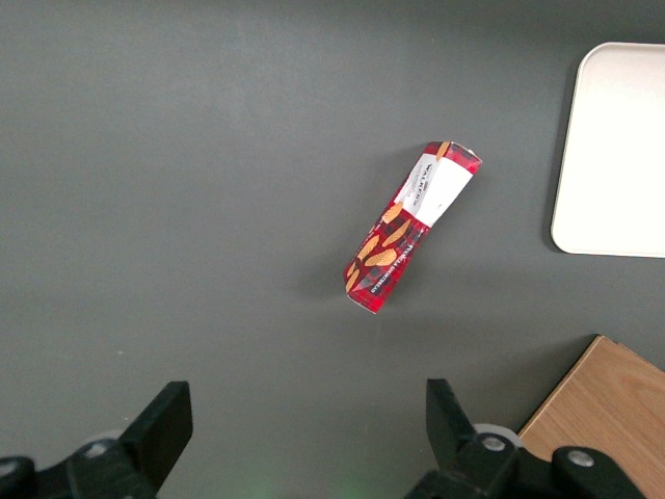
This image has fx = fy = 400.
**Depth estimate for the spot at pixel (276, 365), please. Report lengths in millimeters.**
Approx. 608 millimeters.

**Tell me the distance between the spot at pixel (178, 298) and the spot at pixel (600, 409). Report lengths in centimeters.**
Approx. 59.1 centimeters.

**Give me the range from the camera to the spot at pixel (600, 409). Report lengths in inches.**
Approx. 20.4 inches.

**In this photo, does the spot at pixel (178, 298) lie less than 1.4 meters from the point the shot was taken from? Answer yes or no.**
Yes.

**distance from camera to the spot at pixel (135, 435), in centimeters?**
Approx. 11.4 centimeters.

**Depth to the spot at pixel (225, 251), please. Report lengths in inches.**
Approx. 22.4 inches.

